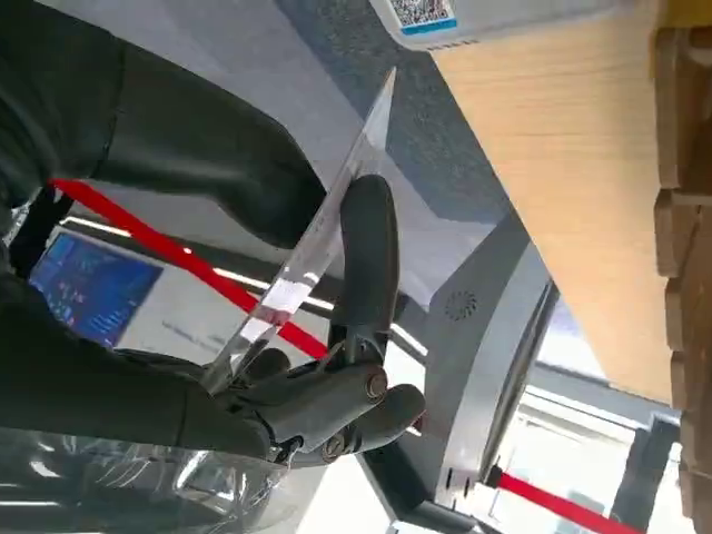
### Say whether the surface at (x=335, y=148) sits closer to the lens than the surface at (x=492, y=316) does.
No

